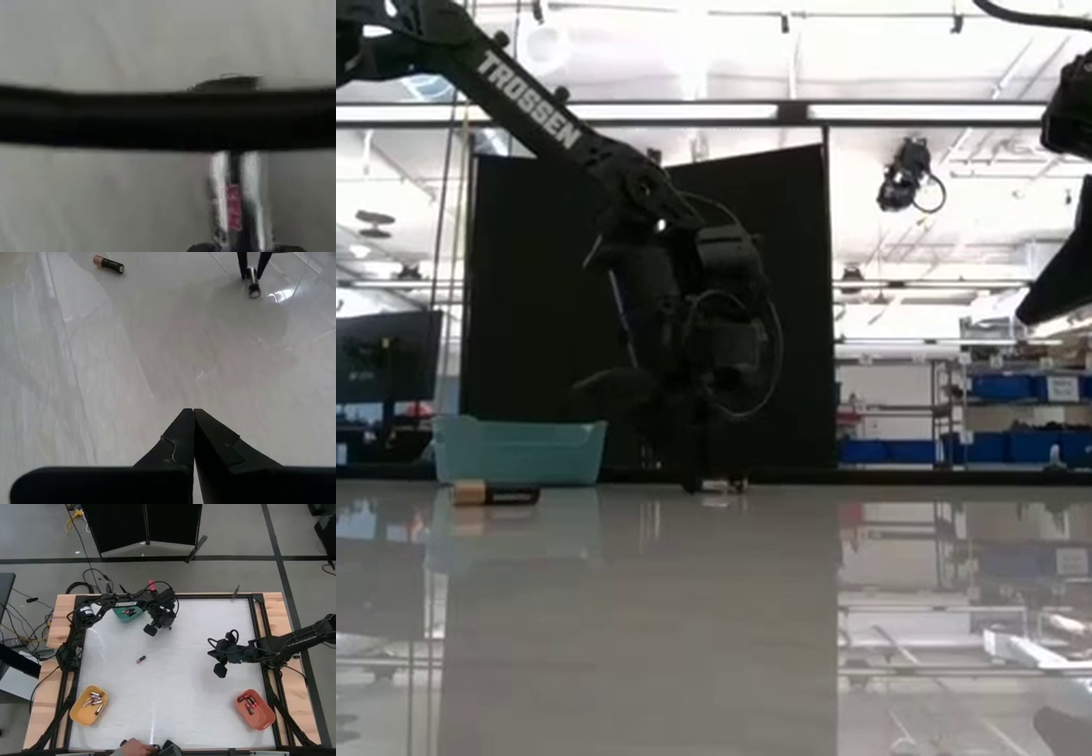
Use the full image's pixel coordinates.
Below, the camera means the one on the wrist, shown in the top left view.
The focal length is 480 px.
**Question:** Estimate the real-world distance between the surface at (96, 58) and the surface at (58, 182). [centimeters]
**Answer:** 3.0 centimeters

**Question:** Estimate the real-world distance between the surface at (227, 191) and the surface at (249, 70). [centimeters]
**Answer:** 2.7 centimeters

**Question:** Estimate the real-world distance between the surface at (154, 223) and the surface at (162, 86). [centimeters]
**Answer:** 3.0 centimeters

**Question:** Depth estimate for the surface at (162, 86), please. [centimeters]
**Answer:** 10.7 centimeters

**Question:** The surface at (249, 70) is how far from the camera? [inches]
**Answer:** 4.0 inches

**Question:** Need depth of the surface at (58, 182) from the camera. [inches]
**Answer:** 4.4 inches

